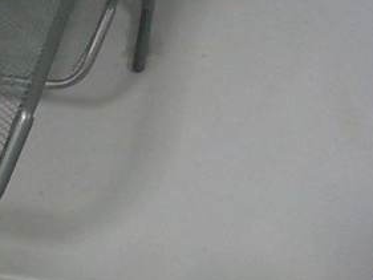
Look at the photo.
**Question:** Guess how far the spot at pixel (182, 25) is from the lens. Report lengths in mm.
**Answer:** It's 430 mm away.

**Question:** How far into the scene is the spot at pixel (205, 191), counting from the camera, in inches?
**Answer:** 13 in or so.

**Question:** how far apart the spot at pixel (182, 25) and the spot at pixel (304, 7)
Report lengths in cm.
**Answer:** Close to 10 cm.

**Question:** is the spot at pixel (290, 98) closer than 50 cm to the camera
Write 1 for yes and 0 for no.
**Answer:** 1

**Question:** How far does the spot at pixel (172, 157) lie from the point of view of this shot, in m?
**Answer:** The camera is 0.35 m from the spot at pixel (172, 157).

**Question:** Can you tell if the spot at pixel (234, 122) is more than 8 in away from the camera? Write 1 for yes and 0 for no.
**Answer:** 1

